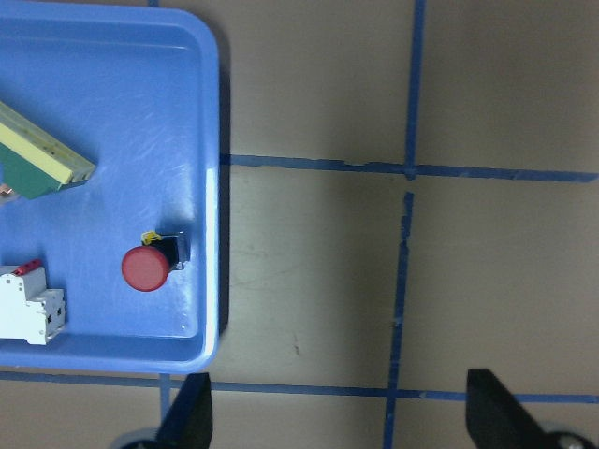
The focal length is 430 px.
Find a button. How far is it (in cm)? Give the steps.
Pixel: (144, 267)
Endpoints: (122, 268), (168, 268)
Size in pixels = 168 − 122 = 46 px
Real size ≈ 3.8 cm
Depth = focal length × real size ÷ size in pixels = 430 × 3.8 ÷ 46 = 35.5 cm
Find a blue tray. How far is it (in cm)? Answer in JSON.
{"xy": [119, 81], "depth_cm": 39.9}
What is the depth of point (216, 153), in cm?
38.4
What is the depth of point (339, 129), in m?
0.410
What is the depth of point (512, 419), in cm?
11.3
